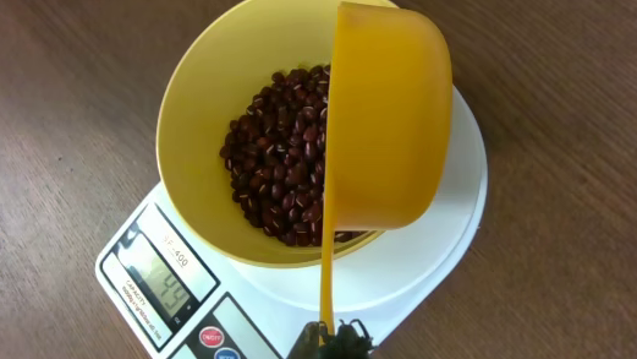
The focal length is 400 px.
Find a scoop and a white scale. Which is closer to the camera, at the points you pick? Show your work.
Scoop: at (390, 83), depth: about 10.1 cm
White scale: at (217, 313), depth: about 21.3 cm
Compare the depths: 10.1 < 21.3
Closer: scoop
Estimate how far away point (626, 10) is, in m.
0.222
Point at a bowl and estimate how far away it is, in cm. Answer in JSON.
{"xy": [270, 37], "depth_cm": 18.5}
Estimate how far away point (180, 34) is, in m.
0.286
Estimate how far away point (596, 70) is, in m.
0.218
